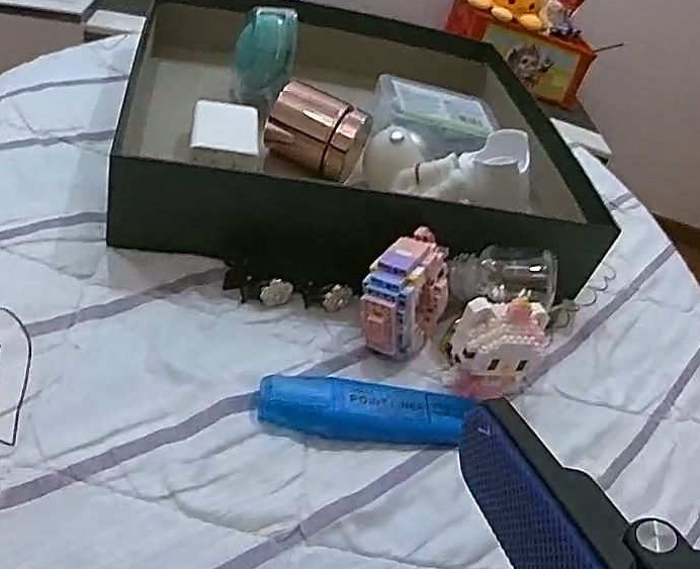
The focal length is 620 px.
From the viewpoint of this photo, the teal cup at pixel <266, 51> is 37.4 cm away.
The copper canister at pixel <317, 138> has a depth from the camera of 33.9 cm.
Comparing how far the pink-and-white block cat at pixel <499, 344> and the white box at pixel <223, 133> are from the camera, the nearer is the pink-and-white block cat.
From the viewpoint of this photo, the spot at <172, 2> is 41.7 cm away.
The straight-line distance between the black tray at pixel <342, 217> and the spot at <317, 421> is 9.9 cm.
The camera's distance to the blue marker at pixel <367, 414> comes out to 25.5 cm.
When the spot at <503, 120> and the black tray at pixel <342, 217> are compared by distance to the camera, the closer is the black tray at pixel <342, 217>.
The segment joining the copper canister at pixel <317, 138> and the white box at pixel <223, 133> has a length of 5.4 cm.
